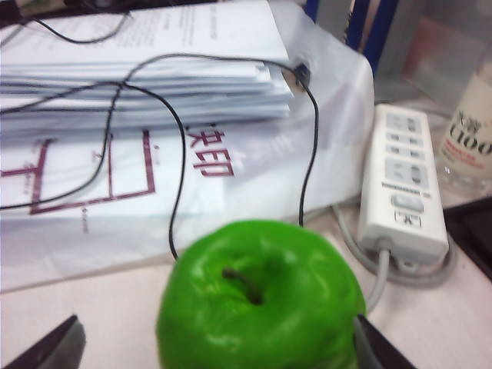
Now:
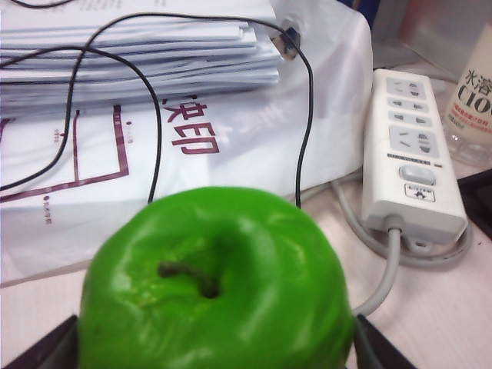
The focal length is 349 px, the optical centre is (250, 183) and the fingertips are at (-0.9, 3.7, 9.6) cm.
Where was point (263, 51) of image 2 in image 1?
[276, 88]
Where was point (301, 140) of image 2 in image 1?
[306, 168]
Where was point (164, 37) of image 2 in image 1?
[190, 74]
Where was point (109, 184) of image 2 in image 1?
[138, 200]
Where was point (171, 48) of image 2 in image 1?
[196, 84]
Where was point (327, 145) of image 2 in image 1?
[329, 174]
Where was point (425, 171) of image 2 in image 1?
[414, 200]
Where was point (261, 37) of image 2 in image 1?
[275, 74]
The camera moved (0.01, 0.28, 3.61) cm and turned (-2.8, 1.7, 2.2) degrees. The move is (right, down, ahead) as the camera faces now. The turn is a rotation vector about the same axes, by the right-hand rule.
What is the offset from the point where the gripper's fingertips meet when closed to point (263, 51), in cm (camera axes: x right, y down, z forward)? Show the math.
Match in image 1: (276, 88)
Lens distortion: small
Corrected for the turn = (276, 88) rotated by (2.8, -1.7, -2.2) degrees = (262, 69)
Disparity in y = 69 − 51 = 18 px
Pixels from centre = 69 − 183 = -114 px
Depth = (focal length × move down − pixels from centre × move ahead) / disparity = (349 × 0.28 − (-114) × 3.61) / 18 = (97.72 − (-411.54)) / 18 = 509.26 / 18 = 28.3 cm
Right of the camera = (x − centre x) × depth / focal length = (263 − 250) × 28.3 / 349 = 1.1 cm
Down from the camera = (y − centre y) × depth / focal length = (51 − 183) × 28.3 / 349 = -10.7 cm
From the fingertips = (right, down, depth) − fingertips = (1.1, -10.7, 28.3) − (-0.9, 3.7, 9.6) = (2.0, -14.4, 18.7) cm
Would the fingertips close on that exact spot? no
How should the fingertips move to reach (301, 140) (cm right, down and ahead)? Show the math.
Match in image 1: (306, 168)
Lens distortion: small
Corrected for the turn = (306, 168) rotated by (2.8, -1.7, -2.2) degrees = (295, 149)
Disparity in y = 149 − 140 = 9 px, too small to triangulate
Estimated depth ≈ 25.4 cm
Right of the camera = (x − centre x) × depth / focal length = (301 − 250) × 25.4 / 349 = 3.7 cm
Down from the camera = (y − centre y) × depth / focal length = (140 − 183) × 25.4 / 349 = -3.1 cm
From the fingertips = (right, down, depth) − fingertips = (3.7, -3.1, 25.4) − (-0.9, 3.7, 9.6) = (4.6, -6.8, 15.8) cm
Would the fingertips close on that exact spot? no
